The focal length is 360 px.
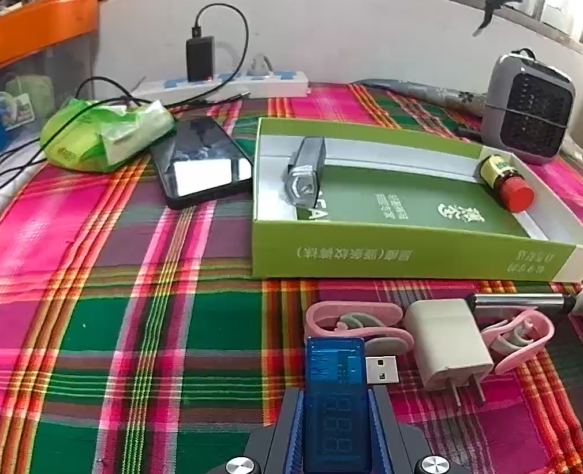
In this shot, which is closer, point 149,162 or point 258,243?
point 258,243

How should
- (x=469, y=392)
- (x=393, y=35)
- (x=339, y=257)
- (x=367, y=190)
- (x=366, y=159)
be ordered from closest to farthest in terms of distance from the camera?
1. (x=469, y=392)
2. (x=339, y=257)
3. (x=367, y=190)
4. (x=366, y=159)
5. (x=393, y=35)

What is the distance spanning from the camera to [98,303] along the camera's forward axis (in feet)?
0.59

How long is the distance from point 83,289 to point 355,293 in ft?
0.53

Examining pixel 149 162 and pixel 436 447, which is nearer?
pixel 436 447

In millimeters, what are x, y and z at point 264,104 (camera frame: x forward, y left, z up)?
(445, 38, 175)

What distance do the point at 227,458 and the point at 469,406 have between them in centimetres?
10.9

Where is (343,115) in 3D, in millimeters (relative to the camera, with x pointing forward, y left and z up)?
(426, -60, 154)

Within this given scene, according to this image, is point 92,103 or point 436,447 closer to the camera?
point 436,447

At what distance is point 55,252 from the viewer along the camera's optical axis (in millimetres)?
216

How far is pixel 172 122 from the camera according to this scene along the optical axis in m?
0.34

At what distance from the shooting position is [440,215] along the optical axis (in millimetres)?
246

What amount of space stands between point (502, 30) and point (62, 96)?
2.488 feet

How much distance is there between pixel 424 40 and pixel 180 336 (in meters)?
0.62

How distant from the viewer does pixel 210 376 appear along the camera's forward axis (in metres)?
0.15

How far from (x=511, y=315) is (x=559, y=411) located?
6.0 cm

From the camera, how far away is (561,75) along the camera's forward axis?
30.7 cm

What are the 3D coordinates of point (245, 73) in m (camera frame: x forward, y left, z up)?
(0.505, 0.074, 0.253)

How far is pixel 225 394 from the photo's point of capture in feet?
0.46

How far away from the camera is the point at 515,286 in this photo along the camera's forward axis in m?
0.20

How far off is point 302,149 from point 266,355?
150 mm

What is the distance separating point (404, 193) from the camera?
0.866 feet

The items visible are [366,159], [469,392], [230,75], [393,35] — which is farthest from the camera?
[393,35]
